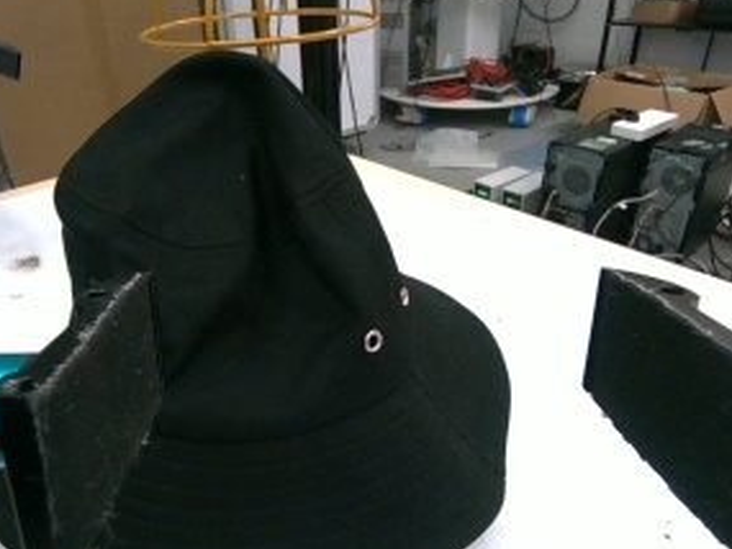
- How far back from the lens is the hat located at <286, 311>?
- 0.23 m
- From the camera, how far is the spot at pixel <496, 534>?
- 0.24 m
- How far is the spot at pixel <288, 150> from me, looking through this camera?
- 0.23 m
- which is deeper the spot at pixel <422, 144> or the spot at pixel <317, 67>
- The spot at pixel <422, 144>
